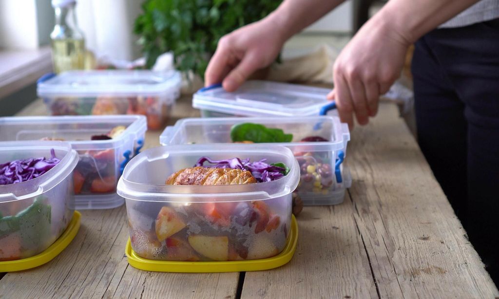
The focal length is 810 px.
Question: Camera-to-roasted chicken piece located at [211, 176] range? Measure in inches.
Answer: about 30.1 inches

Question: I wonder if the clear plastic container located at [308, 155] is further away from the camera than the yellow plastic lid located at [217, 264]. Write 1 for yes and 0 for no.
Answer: 1

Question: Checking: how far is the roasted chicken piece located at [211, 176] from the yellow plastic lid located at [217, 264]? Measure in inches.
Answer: about 3.3 inches

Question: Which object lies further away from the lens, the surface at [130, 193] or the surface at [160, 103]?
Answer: the surface at [160, 103]

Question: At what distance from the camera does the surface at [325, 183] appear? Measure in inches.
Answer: about 35.2 inches

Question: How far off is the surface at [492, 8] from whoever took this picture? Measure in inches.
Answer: about 38.1 inches

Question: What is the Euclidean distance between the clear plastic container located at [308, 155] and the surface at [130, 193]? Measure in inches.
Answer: about 9.0 inches

